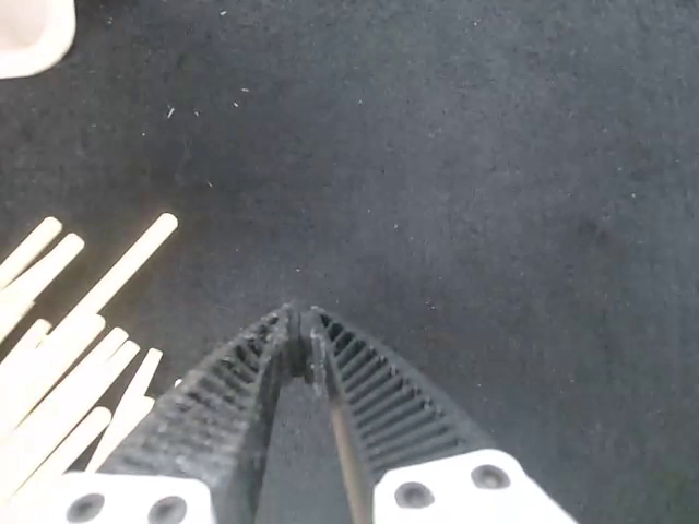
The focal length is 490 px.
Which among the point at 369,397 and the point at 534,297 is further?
the point at 534,297

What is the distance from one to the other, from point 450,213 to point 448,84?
45 millimetres

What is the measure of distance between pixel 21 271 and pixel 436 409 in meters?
0.138

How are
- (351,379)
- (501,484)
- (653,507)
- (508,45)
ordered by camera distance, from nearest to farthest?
(501,484) → (351,379) → (653,507) → (508,45)

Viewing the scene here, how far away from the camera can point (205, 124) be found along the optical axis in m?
0.168

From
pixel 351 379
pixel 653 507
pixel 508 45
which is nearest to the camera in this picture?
pixel 351 379

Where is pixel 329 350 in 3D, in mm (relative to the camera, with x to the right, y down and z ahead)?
(-3, 22, 112)

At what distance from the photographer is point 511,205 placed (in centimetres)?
16.3

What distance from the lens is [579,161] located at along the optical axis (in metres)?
0.166

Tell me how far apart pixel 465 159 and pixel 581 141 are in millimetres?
39

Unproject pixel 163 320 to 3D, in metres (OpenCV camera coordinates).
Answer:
(-0.057, 0.021, 0.157)

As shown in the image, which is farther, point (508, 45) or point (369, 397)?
point (508, 45)

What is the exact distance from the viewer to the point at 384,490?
76mm

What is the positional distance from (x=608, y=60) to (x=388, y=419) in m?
0.151

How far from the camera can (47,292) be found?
15.8 cm

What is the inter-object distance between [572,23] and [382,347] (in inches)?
5.49

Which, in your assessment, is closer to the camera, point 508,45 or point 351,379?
point 351,379

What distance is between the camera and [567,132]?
167 millimetres

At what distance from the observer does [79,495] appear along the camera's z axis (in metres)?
0.074

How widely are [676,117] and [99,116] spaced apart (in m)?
0.195

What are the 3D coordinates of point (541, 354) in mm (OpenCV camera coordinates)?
(62, 31, 156)

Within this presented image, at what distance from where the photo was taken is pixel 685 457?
151 millimetres

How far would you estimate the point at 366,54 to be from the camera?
172 millimetres
